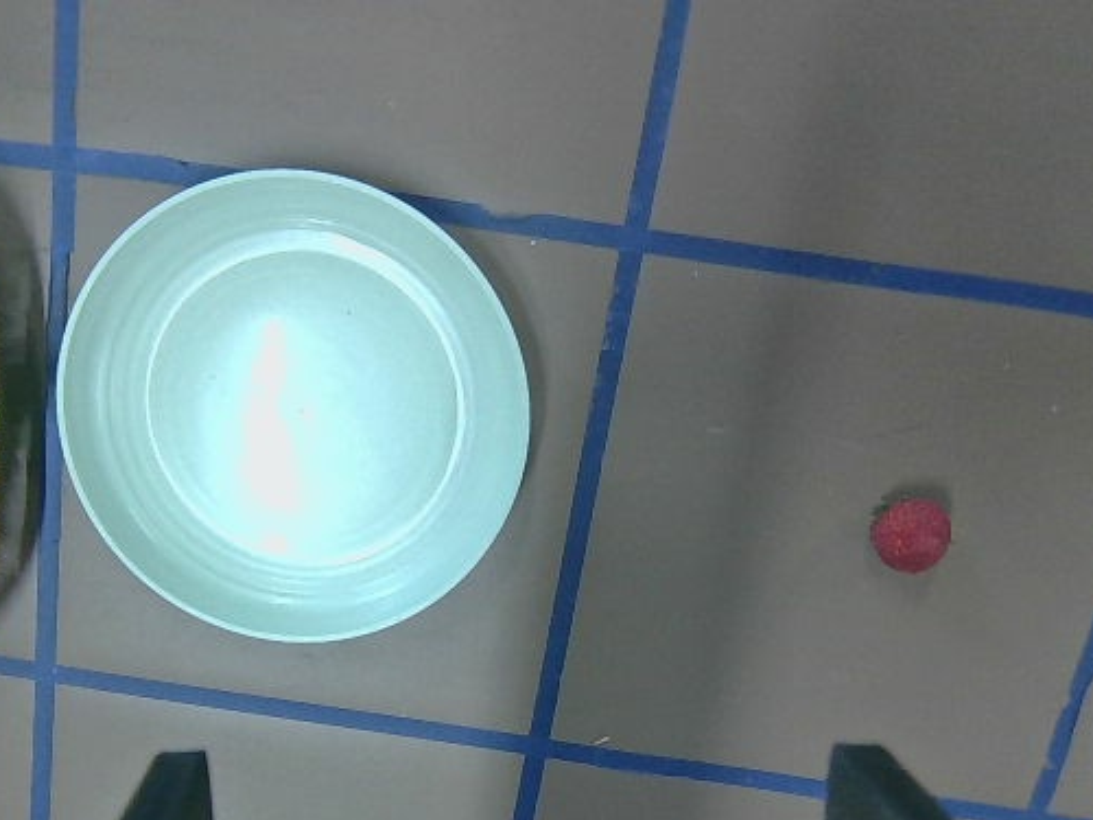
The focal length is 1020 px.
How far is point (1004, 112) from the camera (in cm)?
40.0
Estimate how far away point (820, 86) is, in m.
0.402
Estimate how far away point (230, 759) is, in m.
0.499
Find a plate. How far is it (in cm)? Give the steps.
Pixel: (291, 383)
Edge pixels: (57, 405), (527, 405)
Span in the image = 527 − 57 = 470 px
Physical span ≈ 19.6 cm
Distance from the camera = focal length × physical span ÷ span in the image = 1020 × 19.6 ÷ 470 = 42.5 cm
